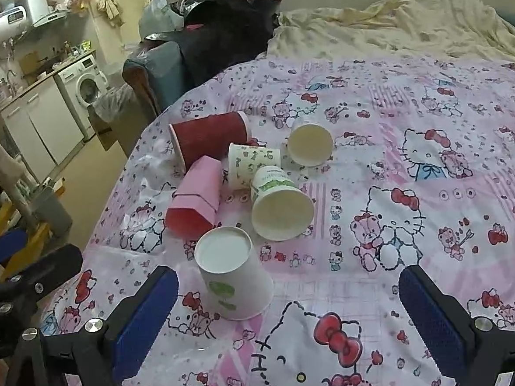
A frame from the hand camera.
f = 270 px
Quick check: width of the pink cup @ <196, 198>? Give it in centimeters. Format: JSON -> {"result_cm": 6.1}
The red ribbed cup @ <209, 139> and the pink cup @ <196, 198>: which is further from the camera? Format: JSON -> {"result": "red ribbed cup"}
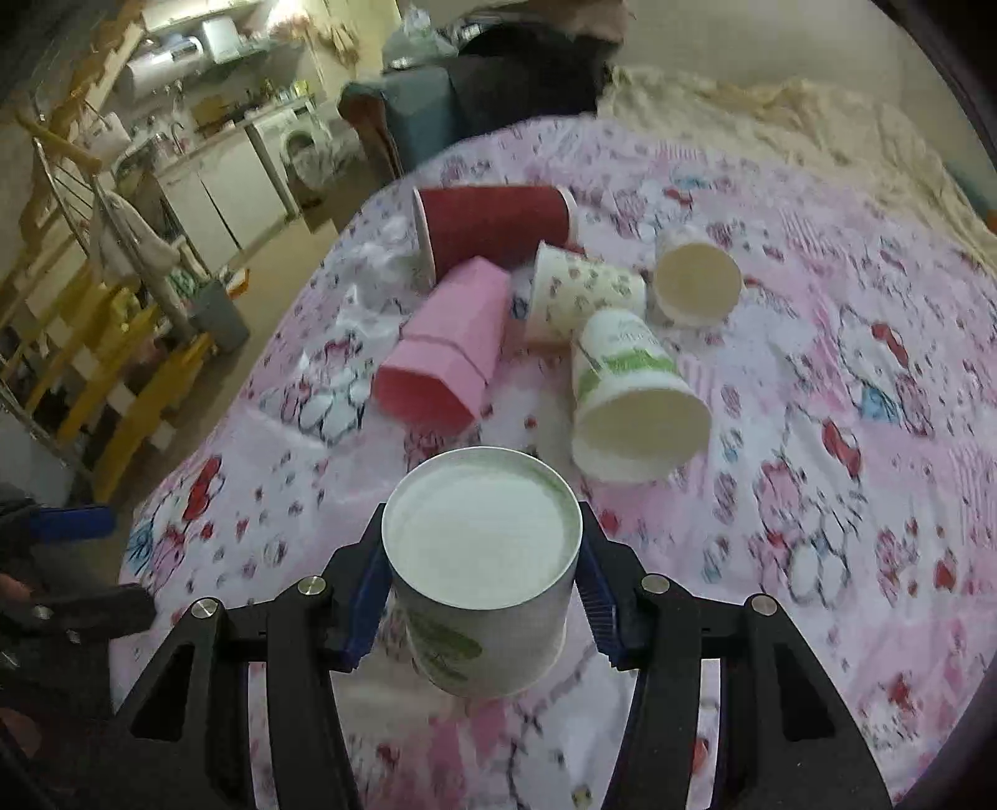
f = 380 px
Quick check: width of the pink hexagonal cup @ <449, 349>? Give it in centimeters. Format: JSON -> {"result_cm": 6.1}
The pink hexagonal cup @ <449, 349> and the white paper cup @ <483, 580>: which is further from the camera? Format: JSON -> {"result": "pink hexagonal cup"}
